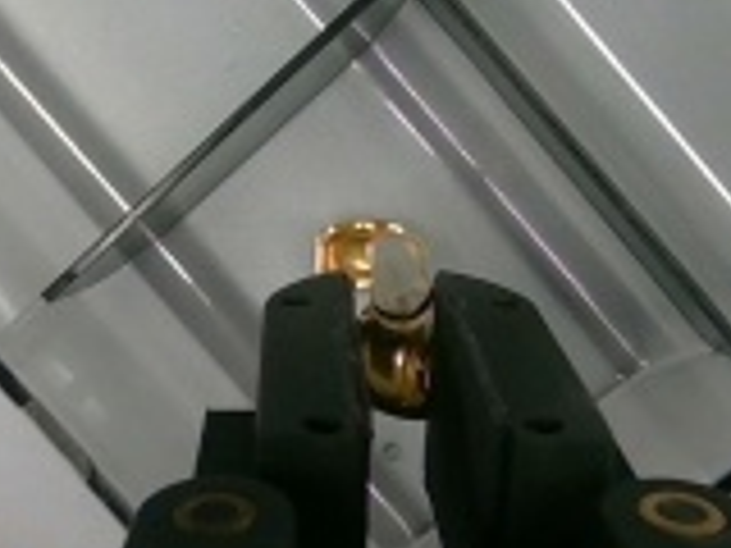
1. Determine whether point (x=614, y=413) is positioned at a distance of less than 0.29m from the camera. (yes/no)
yes
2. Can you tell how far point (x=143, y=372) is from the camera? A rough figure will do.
0.14m
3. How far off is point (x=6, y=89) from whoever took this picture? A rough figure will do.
0.14m
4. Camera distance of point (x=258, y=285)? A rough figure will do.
0.14m
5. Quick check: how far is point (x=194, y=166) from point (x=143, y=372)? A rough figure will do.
0.03m
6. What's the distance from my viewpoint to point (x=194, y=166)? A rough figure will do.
0.14m
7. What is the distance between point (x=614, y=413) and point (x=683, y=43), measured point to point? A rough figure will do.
0.05m
